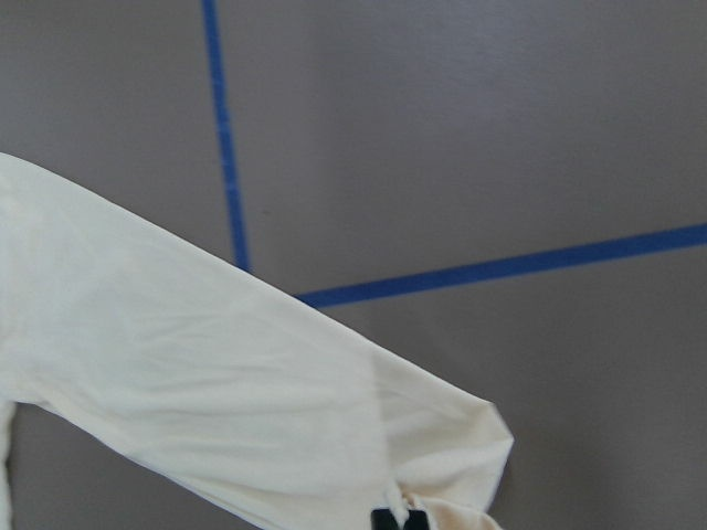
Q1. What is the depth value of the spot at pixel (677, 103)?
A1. 254 millimeters

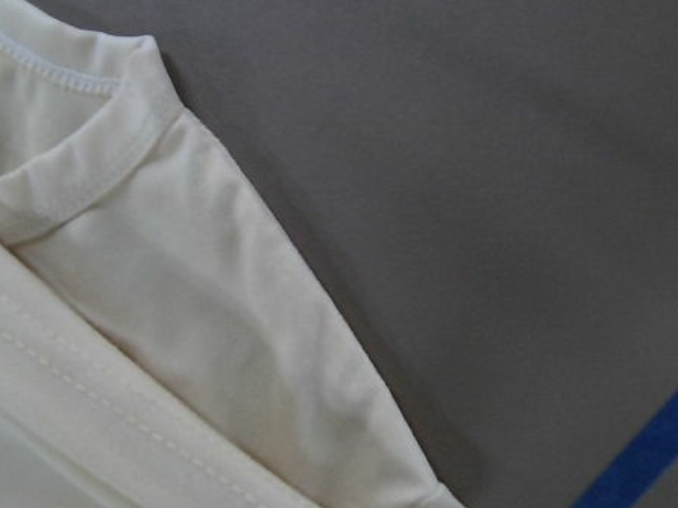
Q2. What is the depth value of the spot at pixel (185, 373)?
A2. 194 millimeters

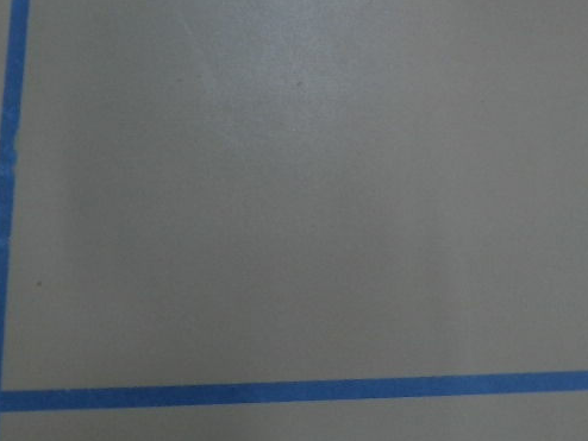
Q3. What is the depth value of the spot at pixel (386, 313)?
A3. 292 millimeters

